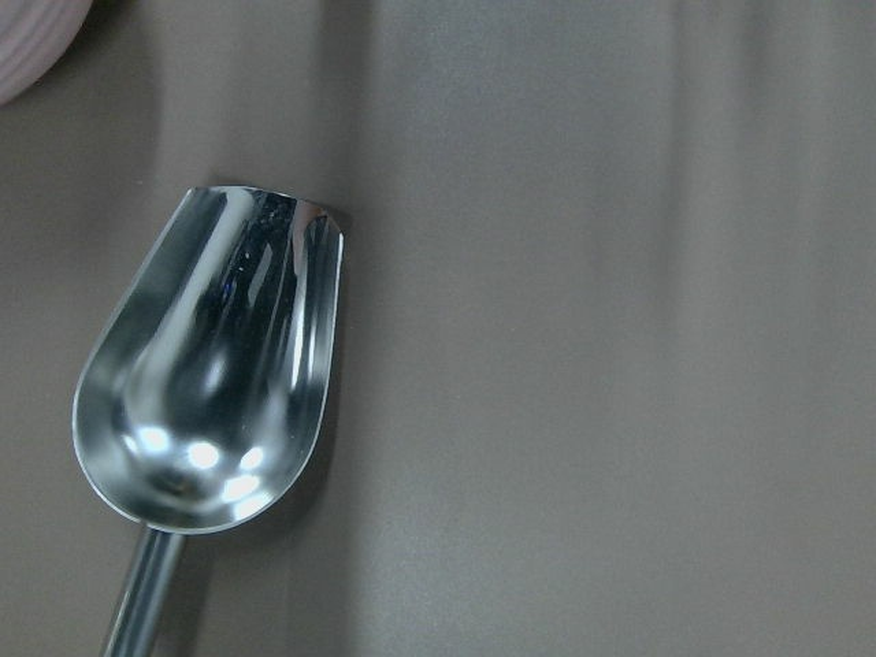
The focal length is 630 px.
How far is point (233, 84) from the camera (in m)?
0.289
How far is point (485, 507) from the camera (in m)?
0.293
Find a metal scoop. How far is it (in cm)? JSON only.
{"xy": [204, 382], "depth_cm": 25.7}
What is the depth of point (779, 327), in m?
0.293
